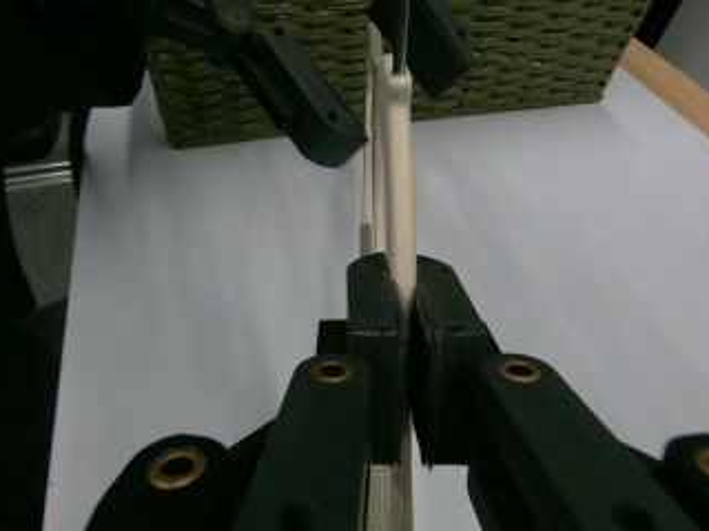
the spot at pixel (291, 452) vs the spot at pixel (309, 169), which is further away The spot at pixel (309, 169).
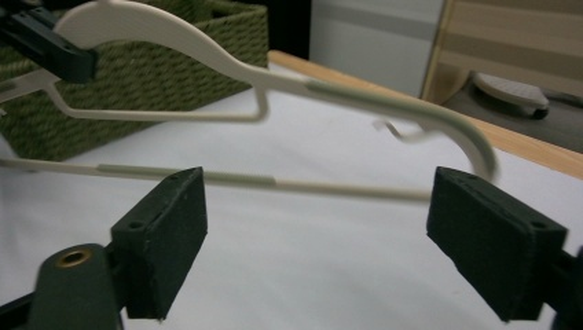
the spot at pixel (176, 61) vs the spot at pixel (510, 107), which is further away The spot at pixel (510, 107).
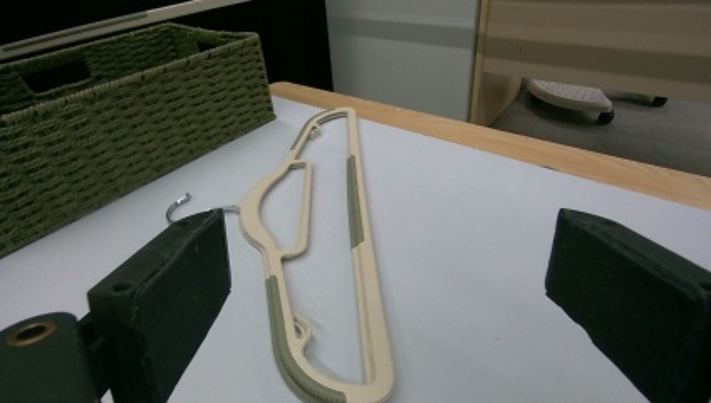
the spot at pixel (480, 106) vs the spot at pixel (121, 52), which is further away The spot at pixel (480, 106).
